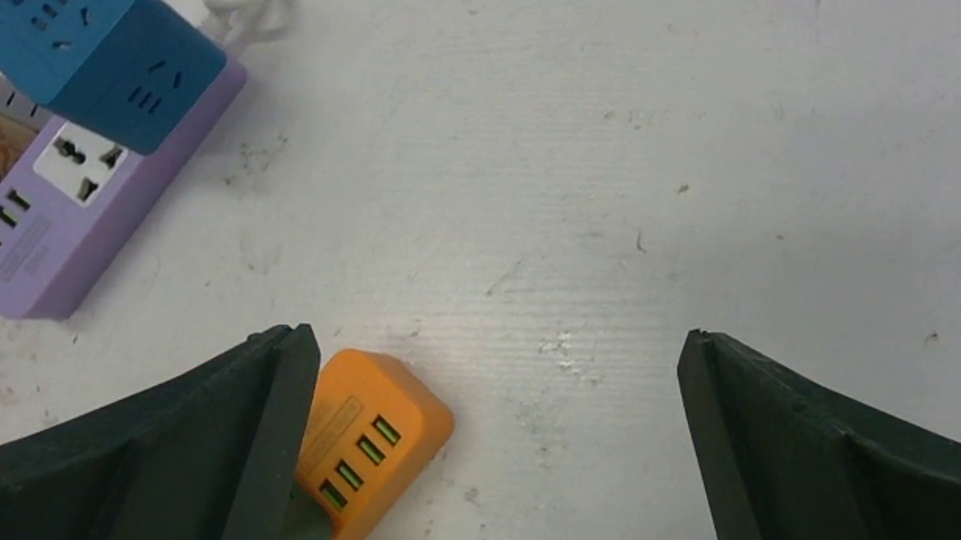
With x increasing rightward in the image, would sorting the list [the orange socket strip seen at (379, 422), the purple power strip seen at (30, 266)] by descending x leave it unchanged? yes
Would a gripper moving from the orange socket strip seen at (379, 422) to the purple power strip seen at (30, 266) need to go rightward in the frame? no
